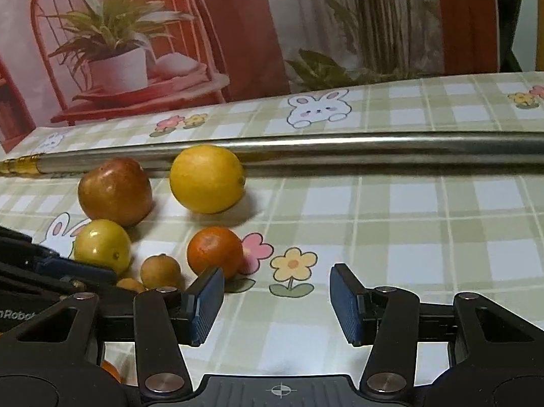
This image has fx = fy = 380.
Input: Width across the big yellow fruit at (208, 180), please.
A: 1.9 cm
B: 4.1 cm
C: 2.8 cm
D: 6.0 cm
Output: D: 6.0 cm
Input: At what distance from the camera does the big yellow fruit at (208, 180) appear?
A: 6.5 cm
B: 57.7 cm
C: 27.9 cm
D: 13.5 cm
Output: C: 27.9 cm
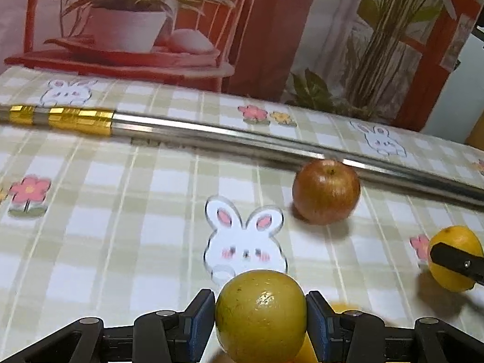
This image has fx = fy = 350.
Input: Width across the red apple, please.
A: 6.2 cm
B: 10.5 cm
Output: A: 6.2 cm
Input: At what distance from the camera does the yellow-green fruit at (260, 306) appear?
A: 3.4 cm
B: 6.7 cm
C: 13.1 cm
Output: C: 13.1 cm
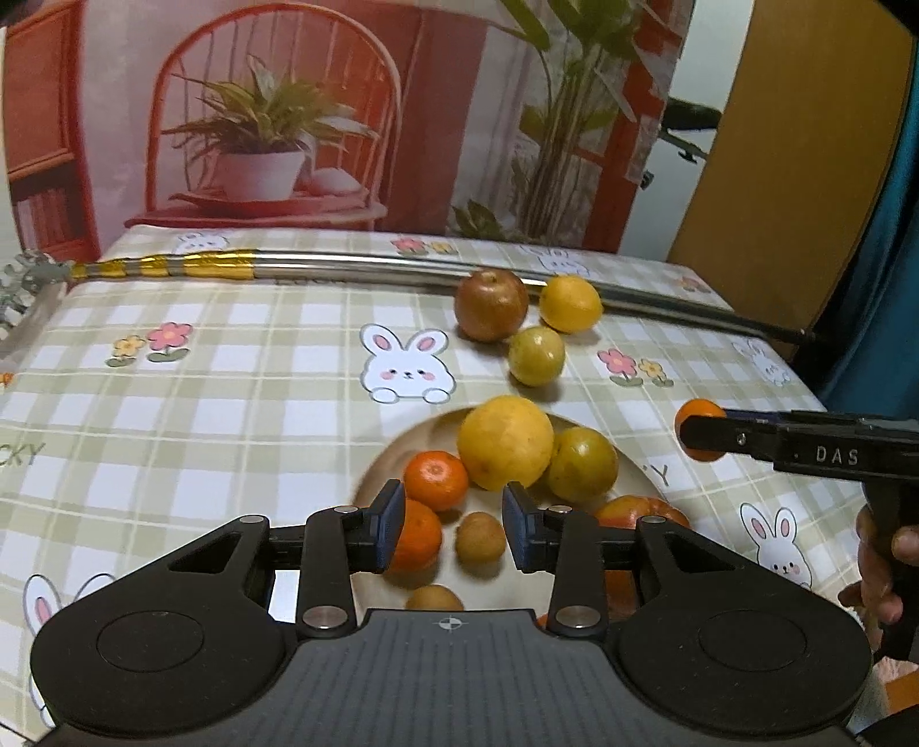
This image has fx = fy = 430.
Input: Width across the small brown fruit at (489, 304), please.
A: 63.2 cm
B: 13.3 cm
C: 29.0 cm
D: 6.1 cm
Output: D: 6.1 cm
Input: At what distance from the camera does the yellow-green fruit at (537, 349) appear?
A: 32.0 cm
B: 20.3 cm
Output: A: 32.0 cm
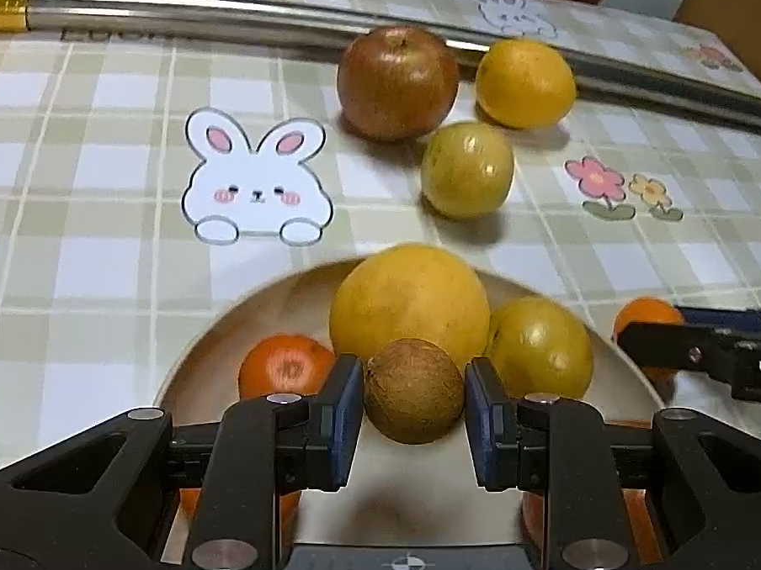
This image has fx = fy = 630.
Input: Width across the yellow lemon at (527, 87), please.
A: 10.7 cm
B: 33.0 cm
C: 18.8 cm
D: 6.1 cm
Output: D: 6.1 cm
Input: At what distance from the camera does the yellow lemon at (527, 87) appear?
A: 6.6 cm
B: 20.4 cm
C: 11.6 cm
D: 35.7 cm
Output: D: 35.7 cm
